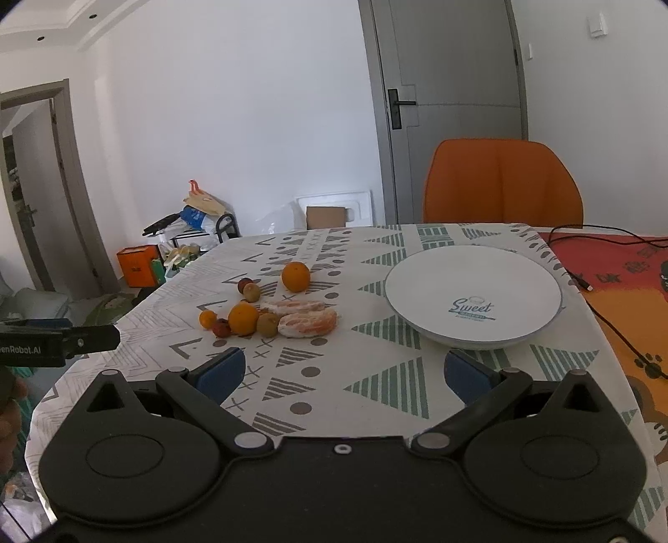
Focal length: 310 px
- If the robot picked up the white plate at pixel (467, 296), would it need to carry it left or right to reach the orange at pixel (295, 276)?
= left
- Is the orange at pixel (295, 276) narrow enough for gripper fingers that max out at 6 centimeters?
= yes
